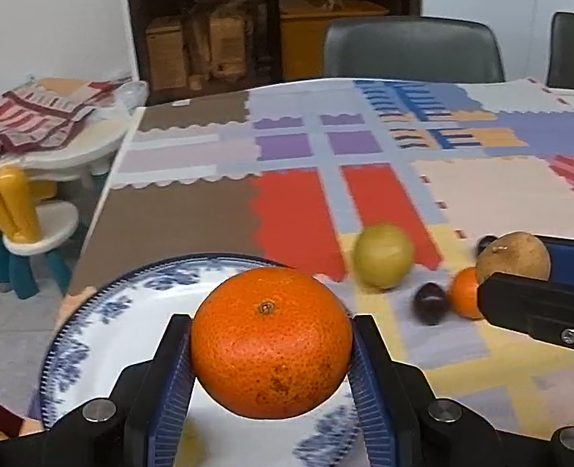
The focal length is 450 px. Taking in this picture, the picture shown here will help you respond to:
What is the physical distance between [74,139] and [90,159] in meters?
0.104

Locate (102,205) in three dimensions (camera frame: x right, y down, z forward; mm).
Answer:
(-194, -28, 446)

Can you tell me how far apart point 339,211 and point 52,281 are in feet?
4.198

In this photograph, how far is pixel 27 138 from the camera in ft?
3.677

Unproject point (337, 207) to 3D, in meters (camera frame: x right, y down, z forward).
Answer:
(0.050, -0.025, 0.438)

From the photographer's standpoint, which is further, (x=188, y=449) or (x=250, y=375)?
(x=188, y=449)

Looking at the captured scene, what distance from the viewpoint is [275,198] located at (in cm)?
45.1

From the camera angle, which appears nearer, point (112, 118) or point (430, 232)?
point (430, 232)

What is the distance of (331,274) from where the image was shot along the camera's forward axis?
0.361 meters

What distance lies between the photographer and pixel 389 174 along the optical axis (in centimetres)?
48.3

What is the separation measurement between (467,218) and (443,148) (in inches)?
5.90

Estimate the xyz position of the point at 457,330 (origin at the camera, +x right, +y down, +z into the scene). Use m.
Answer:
(0.124, 0.072, 0.307)

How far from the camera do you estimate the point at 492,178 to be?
1.552 feet

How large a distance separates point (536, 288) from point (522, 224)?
32.2 cm

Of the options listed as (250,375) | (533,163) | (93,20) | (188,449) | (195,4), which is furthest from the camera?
(93,20)

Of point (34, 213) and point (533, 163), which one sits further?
point (34, 213)

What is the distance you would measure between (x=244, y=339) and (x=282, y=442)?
0.173 meters

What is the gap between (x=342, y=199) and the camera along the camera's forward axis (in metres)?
0.448

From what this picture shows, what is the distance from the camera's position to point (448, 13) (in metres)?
1.101

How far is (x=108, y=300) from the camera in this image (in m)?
0.322

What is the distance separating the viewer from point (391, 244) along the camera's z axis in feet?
1.065

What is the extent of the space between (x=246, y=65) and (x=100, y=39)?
1.888 ft

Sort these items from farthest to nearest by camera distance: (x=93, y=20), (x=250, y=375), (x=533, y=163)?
(x=93, y=20) > (x=533, y=163) > (x=250, y=375)
